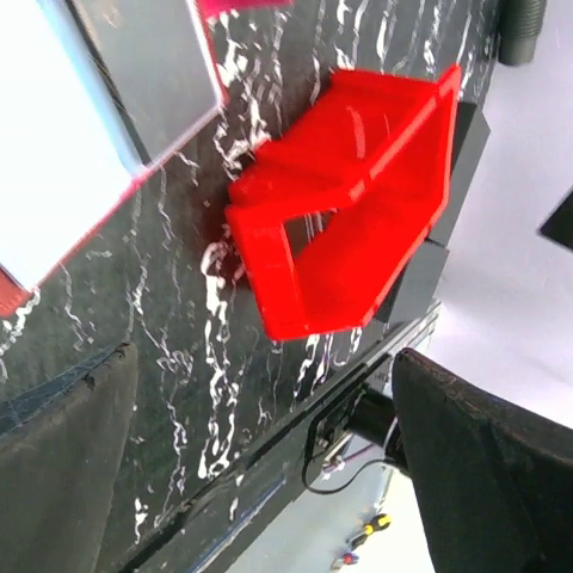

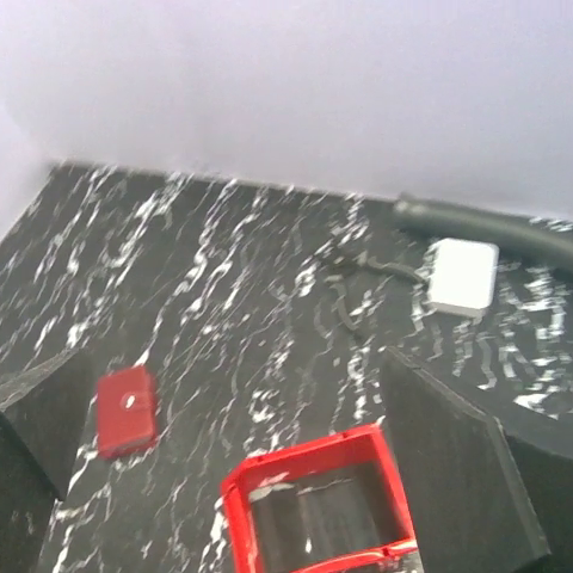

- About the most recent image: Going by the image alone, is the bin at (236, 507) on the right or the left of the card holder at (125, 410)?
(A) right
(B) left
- A
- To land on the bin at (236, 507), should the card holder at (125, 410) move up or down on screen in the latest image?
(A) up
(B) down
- B
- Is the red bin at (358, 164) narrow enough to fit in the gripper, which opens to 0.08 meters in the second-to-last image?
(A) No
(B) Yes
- A
